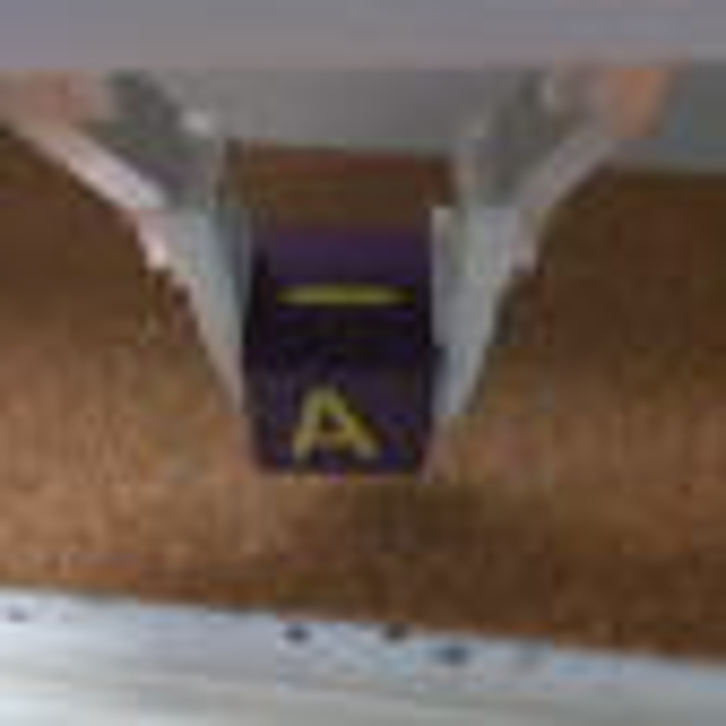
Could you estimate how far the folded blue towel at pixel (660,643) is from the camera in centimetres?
I don't see any folded blue towel in this image.
How far back from the lens is pixel (574,229) in centimetres?
That's 36.6 cm.
Find the real distance, not the image one, between pixel (410,548) and the brown cork floor at pixel (133,479). (Unit: centimetres)
About 7.2 cm apart.
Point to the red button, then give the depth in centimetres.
I don't see a red button.
